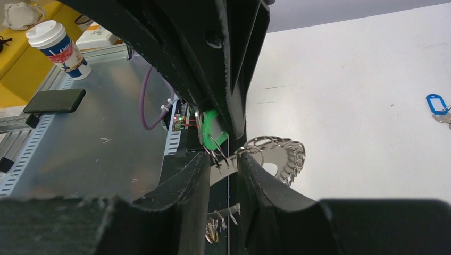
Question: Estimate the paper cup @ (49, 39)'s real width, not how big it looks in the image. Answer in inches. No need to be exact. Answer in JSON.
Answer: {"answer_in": 3}

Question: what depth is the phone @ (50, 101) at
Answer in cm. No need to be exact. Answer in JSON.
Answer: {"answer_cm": 62}

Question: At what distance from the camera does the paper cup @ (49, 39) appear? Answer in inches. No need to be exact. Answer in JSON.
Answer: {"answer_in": 22}

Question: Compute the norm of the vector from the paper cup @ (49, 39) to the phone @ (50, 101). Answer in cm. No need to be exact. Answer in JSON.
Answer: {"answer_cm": 16}

